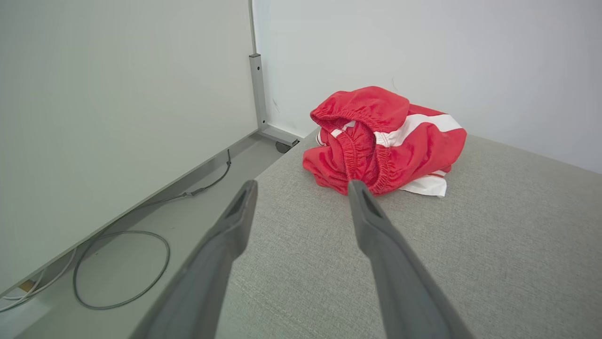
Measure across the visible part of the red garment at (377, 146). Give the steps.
Physical size ≈ 19.2 cm
Opposite edges: (319, 125), (446, 172)
Size in the image = √((446 - 319)² + (172 - 125)²) = 135 px
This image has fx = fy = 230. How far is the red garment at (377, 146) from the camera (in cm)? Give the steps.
Distance = focal length × physical size / size in the image = 230 × 19.2 / 135 = 32.7 cm
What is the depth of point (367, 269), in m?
0.246
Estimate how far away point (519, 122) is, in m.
0.523
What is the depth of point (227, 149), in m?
0.915
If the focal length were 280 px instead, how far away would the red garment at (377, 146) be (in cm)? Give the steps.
Distance = focal length × physical size / size in the image = 280 × 19.2 / 135 = 39.8 cm
